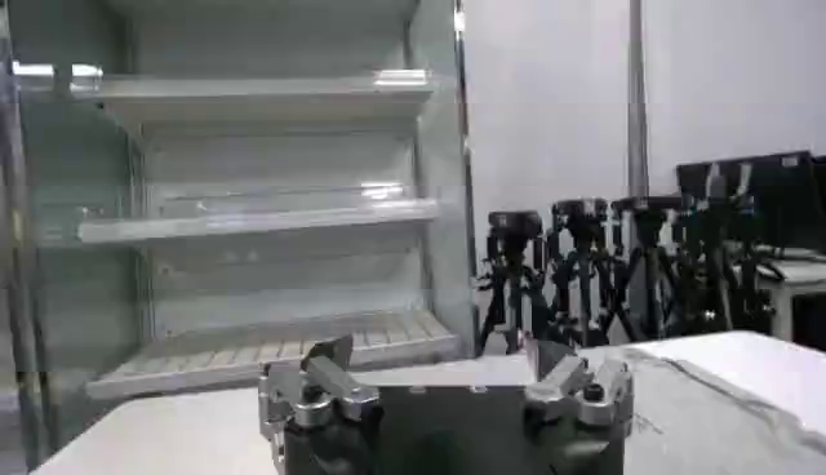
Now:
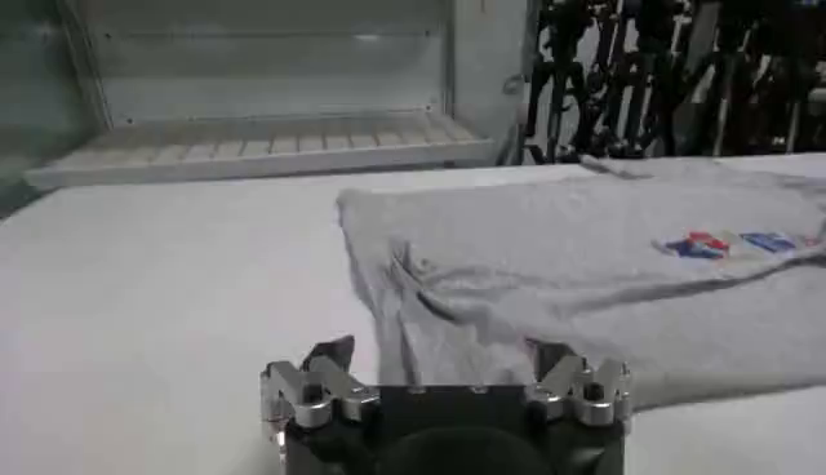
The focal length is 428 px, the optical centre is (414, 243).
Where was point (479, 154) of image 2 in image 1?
[450, 348]
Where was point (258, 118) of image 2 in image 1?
[273, 323]
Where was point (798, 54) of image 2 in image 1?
[710, 242]
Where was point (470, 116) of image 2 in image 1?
[444, 314]
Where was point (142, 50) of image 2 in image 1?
[188, 278]
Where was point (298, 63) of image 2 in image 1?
[307, 279]
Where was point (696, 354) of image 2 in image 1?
out of view
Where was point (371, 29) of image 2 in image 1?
[363, 250]
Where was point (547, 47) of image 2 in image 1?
[502, 254]
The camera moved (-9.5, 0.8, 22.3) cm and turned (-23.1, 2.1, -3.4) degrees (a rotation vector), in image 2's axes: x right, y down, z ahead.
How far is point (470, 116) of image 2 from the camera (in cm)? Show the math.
In image 1: (444, 314)
Lens distortion: small
Corrected for the turn = (444, 314) rotated by (23.1, -2.1, 3.4) degrees = (429, 140)
Disparity in x = 429 - 470 = -41 px
Pixels from centre = 429 - 414 = 15 px
Depth = (focal length × move right - pixels from centre × move ahead) / disparity = (428 × (-9.5) - 15 × 22.3) / (-41) = (-4066 - 334.5) / (-41) = -4400.5 / (-41) = 107.3 cm
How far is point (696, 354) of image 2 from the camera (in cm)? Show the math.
In image 1: out of view, so can't triangulate
Estimated depth ≈ 25.5 cm
